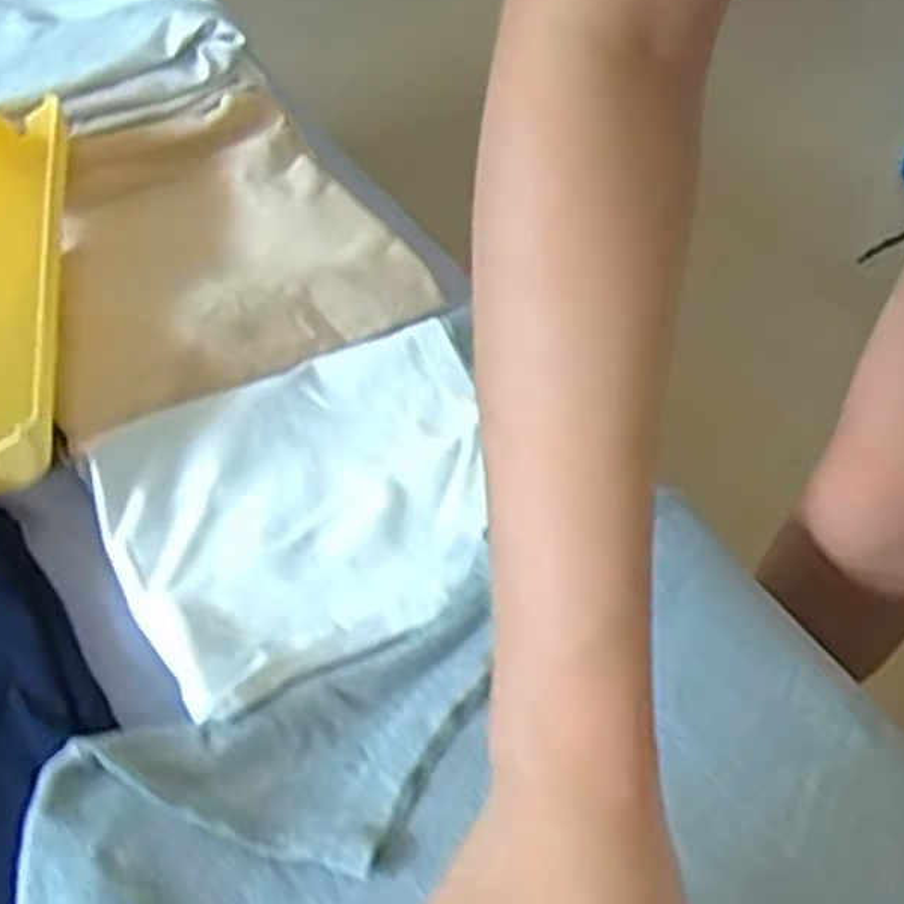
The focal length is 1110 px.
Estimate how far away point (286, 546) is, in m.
0.54
